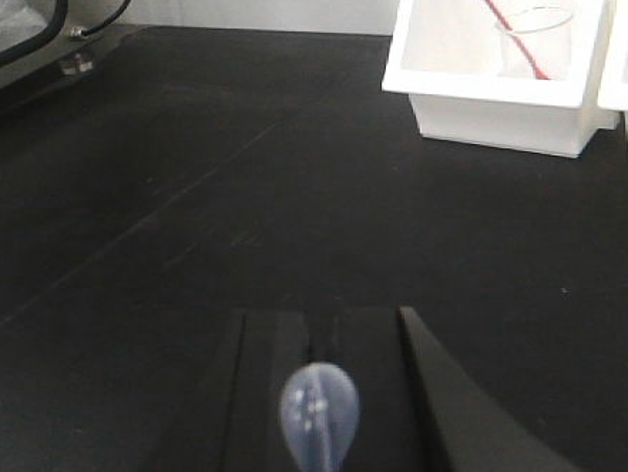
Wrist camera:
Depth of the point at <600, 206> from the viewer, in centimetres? 43.6
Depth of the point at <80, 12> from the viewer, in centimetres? 87.5
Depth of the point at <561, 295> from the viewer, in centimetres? 38.3
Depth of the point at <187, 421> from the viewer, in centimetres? 9.0
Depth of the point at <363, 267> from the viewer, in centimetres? 44.5
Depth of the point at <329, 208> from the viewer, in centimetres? 51.0
